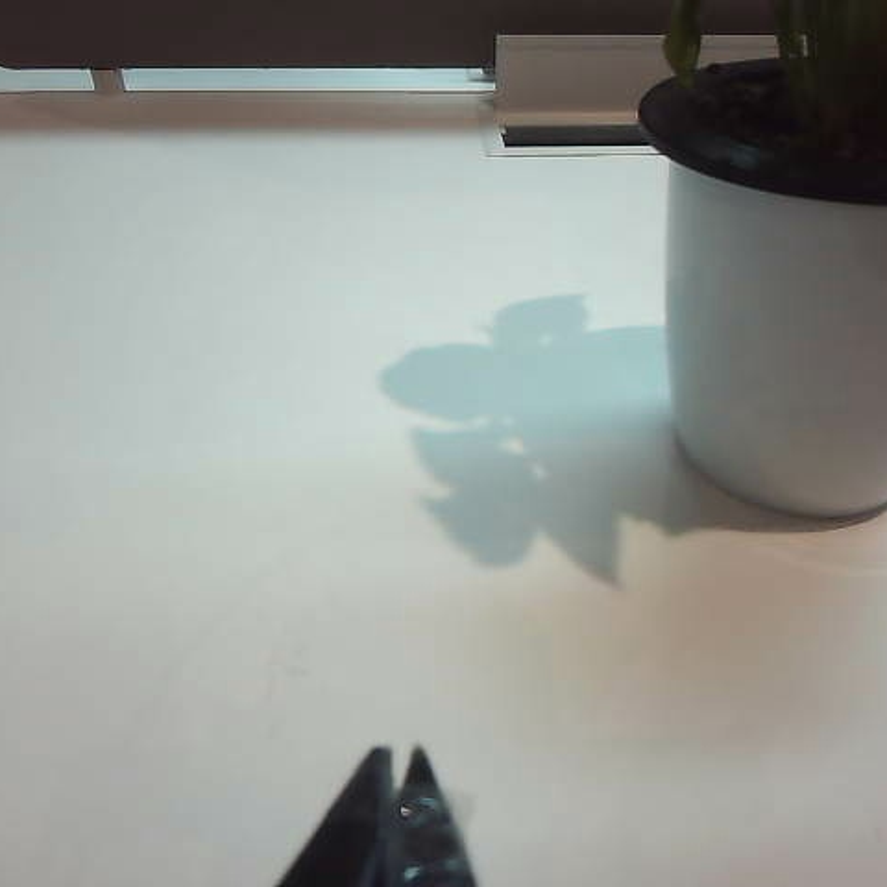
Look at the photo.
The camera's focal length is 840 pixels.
| TCP approach distance the white pot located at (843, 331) | 16 cm |
| TCP approach distance the potted plant | 15 cm |
| Up or down in image to aim the fingers at the potted plant | up |
| the potted plant lateral offset from jaws | right: 11 cm |
| side offset from the jaws to the white pot | right: 11 cm |
